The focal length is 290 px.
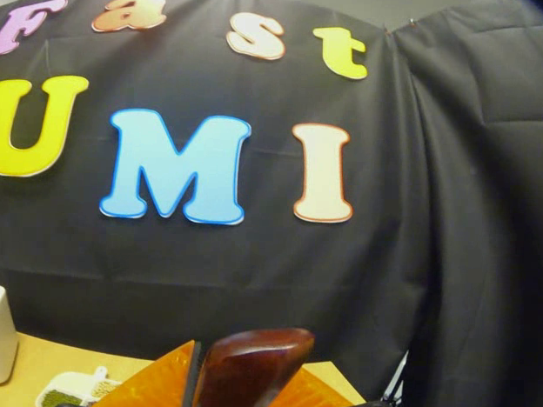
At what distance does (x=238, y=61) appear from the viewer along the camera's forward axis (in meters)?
0.699

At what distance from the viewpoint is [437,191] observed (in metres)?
0.735

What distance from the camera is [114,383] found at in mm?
339

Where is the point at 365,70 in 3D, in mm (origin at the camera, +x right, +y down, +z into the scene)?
(358, -541, 869)

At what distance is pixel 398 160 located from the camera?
0.832m

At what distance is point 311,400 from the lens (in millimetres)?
74

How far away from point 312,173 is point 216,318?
0.478 metres

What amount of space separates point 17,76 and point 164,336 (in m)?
0.914

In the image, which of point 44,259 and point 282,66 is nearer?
point 44,259

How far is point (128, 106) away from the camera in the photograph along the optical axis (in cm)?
58.4

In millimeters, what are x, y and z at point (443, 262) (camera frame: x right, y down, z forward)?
(484, 165, 653)

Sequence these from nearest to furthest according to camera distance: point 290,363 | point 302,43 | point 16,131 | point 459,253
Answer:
point 290,363
point 16,131
point 459,253
point 302,43

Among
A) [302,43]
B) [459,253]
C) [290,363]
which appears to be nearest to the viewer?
[290,363]

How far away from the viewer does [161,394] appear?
0.070m

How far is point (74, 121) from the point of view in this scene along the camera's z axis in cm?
53.1

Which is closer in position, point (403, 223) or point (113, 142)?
point (113, 142)

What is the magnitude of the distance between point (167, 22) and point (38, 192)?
0.664 metres

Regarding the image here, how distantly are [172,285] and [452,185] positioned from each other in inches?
32.43

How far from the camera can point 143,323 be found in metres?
0.553

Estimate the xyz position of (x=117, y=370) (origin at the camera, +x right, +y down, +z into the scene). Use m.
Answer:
(-0.286, 0.370, 0.389)

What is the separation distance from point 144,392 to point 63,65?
2.772 feet

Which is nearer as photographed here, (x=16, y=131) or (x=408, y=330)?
(x=16, y=131)

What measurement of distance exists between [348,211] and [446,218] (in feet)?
0.990
